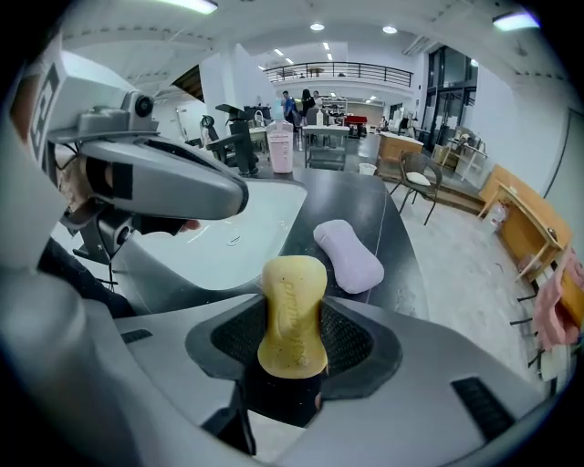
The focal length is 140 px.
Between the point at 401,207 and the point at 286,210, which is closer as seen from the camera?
the point at 286,210

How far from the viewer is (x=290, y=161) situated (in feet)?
1.175

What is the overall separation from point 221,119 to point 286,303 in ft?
13.491

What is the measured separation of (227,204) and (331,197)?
0.237 m

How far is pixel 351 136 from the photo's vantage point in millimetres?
3963

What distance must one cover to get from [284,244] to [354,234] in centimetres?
9.3

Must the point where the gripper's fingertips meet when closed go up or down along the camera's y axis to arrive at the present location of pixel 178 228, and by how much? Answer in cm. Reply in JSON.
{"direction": "up", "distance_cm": 5.3}

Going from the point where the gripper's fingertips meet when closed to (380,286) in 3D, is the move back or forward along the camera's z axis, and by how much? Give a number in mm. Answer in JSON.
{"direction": "forward", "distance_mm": 28}

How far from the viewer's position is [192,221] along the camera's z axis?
0.348 feet

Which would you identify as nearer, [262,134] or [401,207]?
[401,207]

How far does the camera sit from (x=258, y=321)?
0.082 meters

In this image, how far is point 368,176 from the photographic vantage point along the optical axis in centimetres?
34.9

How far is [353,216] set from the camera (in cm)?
22.5

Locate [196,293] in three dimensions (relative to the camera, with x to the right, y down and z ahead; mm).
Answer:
(-118, 78, 137)

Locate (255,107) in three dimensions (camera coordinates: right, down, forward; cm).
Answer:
(-95.4, -295.4, 263.8)

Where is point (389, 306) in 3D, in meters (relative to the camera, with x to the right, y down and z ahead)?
(0.099, 0.082, 0.116)

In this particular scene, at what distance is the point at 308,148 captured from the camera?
2291 millimetres

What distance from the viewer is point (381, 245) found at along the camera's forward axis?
175 mm

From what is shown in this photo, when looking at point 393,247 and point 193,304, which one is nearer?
point 193,304

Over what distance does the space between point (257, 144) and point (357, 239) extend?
11.050 feet

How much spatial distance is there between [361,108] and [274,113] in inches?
324.40

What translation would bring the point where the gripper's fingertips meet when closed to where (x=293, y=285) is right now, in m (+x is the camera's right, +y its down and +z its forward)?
(0.006, -0.014, -0.016)

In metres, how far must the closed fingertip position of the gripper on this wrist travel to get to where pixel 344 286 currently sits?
0.056

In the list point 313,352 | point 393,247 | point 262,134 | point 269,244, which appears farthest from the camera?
point 262,134

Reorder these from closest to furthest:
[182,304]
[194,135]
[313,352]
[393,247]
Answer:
[313,352]
[182,304]
[393,247]
[194,135]

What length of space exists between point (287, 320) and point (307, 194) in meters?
0.249

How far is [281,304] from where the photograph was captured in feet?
0.281
